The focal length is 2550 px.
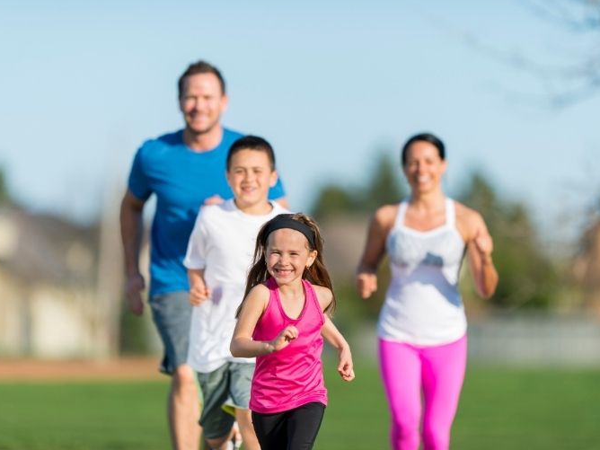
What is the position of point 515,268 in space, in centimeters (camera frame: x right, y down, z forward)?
(287, 58, 3396)

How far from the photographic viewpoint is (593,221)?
21106 millimetres

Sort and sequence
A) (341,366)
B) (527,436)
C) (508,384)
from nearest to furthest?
(341,366) < (527,436) < (508,384)

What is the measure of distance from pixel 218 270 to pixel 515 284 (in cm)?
1220

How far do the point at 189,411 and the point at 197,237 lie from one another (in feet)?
5.52

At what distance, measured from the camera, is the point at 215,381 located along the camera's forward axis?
1403cm

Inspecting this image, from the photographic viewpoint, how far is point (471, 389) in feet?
220

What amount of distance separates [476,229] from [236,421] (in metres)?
1.92

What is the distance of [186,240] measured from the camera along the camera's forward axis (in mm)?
15298

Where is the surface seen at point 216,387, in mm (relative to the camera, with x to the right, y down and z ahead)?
(-459, 898, 14063)

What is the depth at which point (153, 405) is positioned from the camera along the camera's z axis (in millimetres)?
57127

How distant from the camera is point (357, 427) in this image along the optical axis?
44.0 m

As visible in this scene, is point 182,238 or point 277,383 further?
point 182,238

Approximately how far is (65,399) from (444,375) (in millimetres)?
45784

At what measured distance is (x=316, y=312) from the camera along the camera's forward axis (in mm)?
11468

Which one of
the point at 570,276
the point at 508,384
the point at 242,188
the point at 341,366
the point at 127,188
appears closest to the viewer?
the point at 341,366

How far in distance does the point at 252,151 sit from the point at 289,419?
236 centimetres

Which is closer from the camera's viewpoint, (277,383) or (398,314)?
(277,383)

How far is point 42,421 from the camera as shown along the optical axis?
44004 millimetres

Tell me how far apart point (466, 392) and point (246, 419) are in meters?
51.7

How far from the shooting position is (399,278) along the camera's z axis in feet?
50.8

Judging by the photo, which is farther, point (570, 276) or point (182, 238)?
point (570, 276)

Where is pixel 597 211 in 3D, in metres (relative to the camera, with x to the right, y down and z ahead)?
(2.45, -0.11, 20.97)
